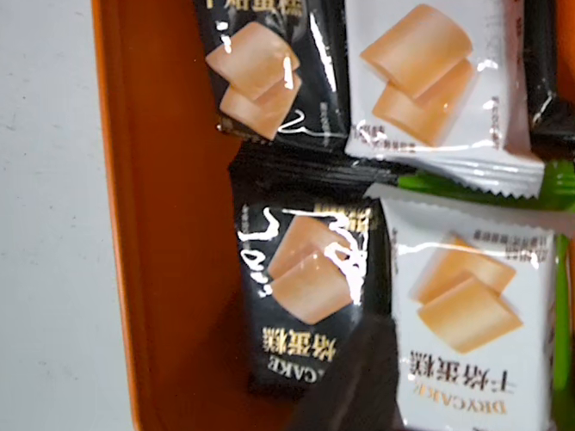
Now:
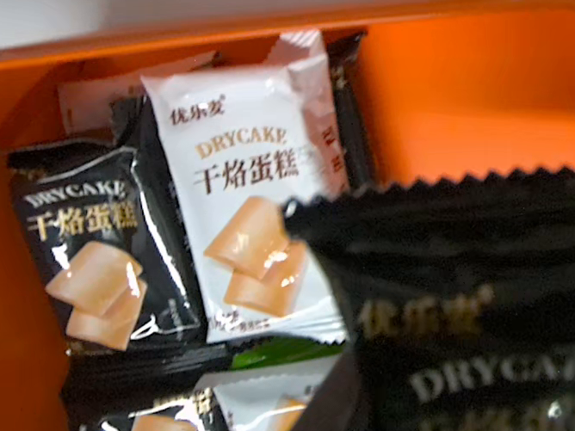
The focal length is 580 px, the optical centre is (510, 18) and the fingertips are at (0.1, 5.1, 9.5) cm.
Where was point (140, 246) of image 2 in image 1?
[300, 38]
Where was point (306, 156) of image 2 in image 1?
out of view
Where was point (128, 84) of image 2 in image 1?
out of view
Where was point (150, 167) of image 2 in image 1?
out of view
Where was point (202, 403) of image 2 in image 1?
[360, 221]
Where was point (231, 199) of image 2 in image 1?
[399, 2]
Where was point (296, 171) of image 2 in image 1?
out of view
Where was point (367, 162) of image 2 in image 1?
out of view
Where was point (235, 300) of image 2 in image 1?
[383, 115]
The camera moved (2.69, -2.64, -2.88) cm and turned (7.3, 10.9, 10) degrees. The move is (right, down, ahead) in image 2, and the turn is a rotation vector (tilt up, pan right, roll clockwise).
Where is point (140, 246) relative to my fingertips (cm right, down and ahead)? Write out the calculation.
Match in image 1: (300, 38)
Lens distortion: small, but non-square pixels can throw off triangulation
Depth by eye: about 16.6 cm
Right of the camera: about -10.6 cm
Down from the camera: about 6.1 cm
Offset = (right, down, depth) - fingertips = (-10.6, 6.1, 16.6) - (0.1, 5.1, 9.5) = (-10.7, 1.0, 7.1) cm
Would the fingertips close on that exact spot? no
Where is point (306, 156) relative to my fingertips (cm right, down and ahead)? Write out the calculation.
Match in image 1: out of view, so can't triangulate
Depth by eye: about 16.0 cm
Right of the camera: about -5.7 cm
Down from the camera: about 3.6 cm
Offset = (right, down, depth) - fingertips = (-5.7, 3.6, 16.0) - (0.1, 5.1, 9.5) = (-5.8, -1.5, 6.5) cm
Would the fingertips close on that exact spot? no
